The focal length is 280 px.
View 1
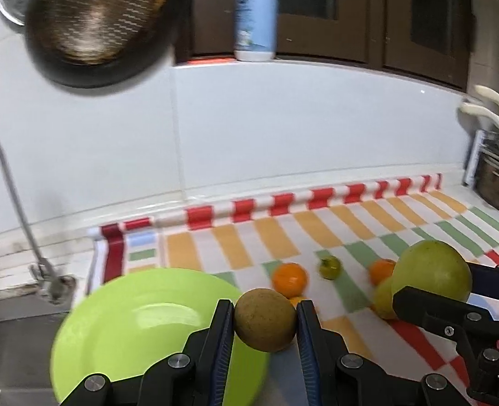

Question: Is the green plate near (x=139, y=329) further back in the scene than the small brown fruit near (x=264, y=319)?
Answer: yes

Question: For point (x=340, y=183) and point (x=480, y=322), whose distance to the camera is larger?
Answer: point (x=340, y=183)

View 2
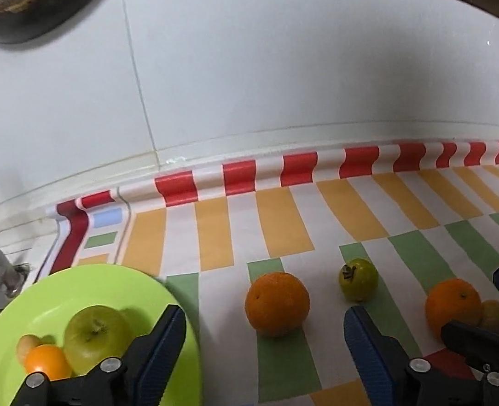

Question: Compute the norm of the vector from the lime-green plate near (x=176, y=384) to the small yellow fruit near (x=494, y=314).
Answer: around 8.1 inches

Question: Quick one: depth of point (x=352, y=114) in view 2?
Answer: around 12.1 inches

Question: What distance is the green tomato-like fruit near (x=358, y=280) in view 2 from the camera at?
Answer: around 6.7 inches

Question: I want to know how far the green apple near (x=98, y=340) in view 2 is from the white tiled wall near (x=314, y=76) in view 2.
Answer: around 11.9 inches

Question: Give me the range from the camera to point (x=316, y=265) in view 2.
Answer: around 8.5 inches

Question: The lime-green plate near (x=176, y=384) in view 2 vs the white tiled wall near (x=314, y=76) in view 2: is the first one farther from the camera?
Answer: no

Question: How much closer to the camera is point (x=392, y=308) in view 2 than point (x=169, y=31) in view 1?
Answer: 5.2 inches

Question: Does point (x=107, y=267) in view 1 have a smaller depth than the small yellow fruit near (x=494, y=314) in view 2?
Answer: no

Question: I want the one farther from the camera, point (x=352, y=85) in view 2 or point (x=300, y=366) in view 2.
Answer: point (x=352, y=85) in view 2

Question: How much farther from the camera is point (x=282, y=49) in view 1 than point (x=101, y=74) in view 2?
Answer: 7.6 inches

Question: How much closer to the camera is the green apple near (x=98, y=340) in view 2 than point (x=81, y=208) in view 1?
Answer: 10.2 inches

